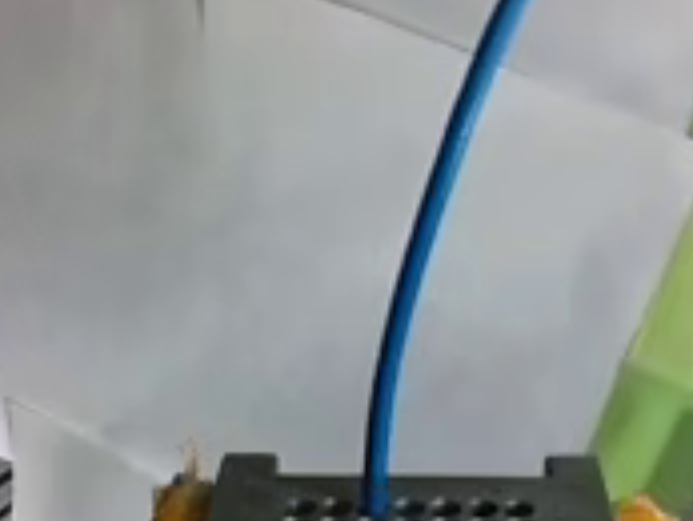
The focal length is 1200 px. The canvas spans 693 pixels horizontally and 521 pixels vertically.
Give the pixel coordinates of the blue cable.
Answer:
(434, 226)

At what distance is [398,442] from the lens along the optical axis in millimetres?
476

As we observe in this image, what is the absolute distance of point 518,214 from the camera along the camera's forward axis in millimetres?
418

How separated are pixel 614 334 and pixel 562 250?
3.5 cm

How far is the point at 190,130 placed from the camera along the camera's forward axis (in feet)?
1.55

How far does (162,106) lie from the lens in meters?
0.47

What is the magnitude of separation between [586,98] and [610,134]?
14mm

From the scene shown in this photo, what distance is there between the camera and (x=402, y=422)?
0.47m

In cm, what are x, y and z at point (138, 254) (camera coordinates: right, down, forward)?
(-8.7, -0.2, 51.2)

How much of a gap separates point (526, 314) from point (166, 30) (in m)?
0.17

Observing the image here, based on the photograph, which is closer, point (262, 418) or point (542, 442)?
point (542, 442)

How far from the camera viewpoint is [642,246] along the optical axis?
0.40 meters

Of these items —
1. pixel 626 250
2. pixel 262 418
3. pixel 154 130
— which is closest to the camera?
pixel 626 250

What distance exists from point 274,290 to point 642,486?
163 mm

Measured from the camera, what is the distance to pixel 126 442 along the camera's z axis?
565 millimetres

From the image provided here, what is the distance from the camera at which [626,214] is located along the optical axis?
399mm

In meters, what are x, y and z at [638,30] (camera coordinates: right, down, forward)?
(0.091, -0.071, 0.378)

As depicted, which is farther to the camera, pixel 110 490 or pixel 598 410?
pixel 110 490
